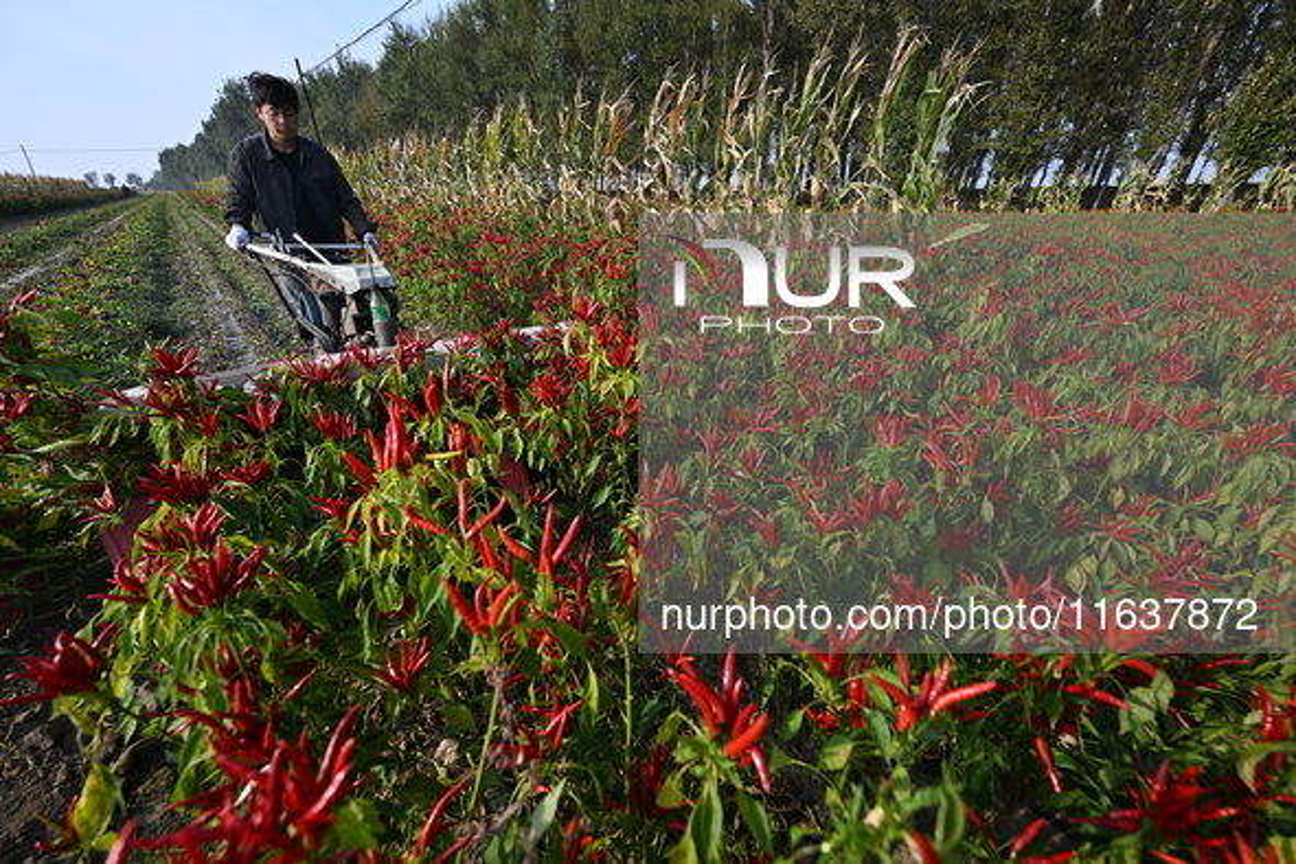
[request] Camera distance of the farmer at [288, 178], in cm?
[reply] Somewhere near 228.4 centimeters.
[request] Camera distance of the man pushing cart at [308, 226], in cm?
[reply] Somewhere near 242.3 centimeters.
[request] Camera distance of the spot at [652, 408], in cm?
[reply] Somewhere near 133.9 centimeters.
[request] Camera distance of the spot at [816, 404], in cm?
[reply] Somewhere near 137.8 centimeters.
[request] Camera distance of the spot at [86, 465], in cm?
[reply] Somewhere near 126.5 centimeters.
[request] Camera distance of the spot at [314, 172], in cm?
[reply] Somewhere near 232.7 centimeters.
